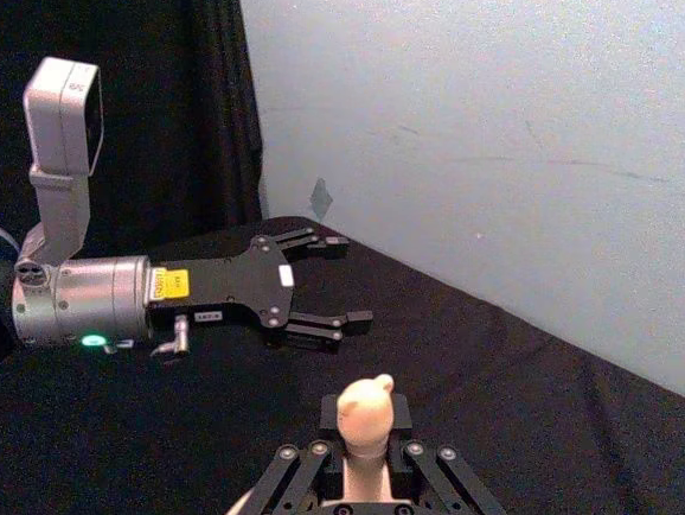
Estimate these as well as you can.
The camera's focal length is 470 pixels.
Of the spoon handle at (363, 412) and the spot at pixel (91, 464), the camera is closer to the spoon handle at (363, 412).
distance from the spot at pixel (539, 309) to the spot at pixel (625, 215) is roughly 5 inches
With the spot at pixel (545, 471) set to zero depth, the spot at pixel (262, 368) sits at 5 inches.
